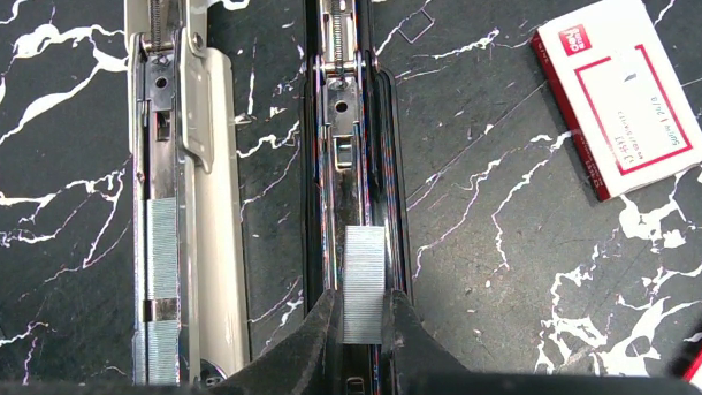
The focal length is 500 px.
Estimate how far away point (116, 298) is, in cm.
19.4
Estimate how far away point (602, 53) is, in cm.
18.0
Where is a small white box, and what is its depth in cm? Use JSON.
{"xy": [639, 139], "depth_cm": 17.5}
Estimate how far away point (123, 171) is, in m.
0.199
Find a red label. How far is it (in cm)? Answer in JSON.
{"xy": [574, 40], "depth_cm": 18.1}
